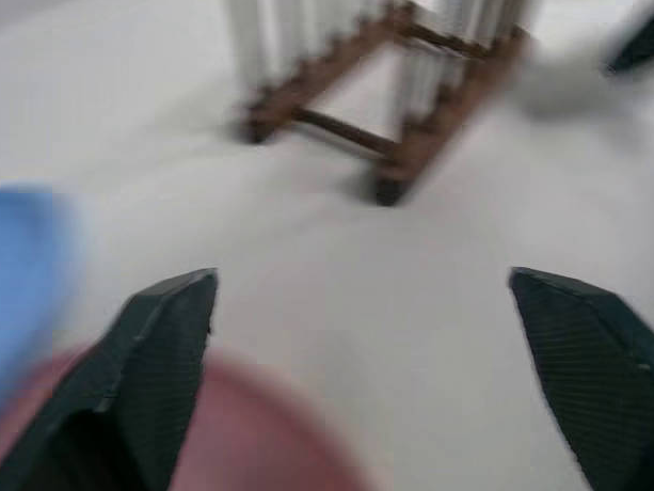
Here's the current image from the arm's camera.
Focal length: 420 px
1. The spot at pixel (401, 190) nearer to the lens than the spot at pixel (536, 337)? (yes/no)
No
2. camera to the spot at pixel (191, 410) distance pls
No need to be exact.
8cm
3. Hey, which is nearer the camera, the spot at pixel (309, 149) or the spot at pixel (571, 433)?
The spot at pixel (571, 433)
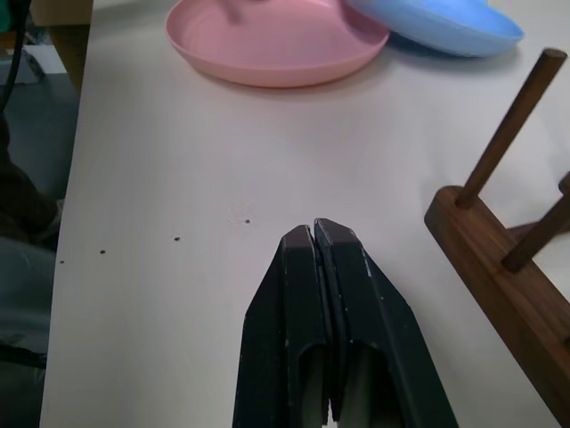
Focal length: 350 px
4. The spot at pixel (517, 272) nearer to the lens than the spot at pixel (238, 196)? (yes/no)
Yes
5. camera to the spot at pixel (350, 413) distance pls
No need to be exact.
7cm
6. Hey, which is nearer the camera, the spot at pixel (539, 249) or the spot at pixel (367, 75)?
The spot at pixel (539, 249)
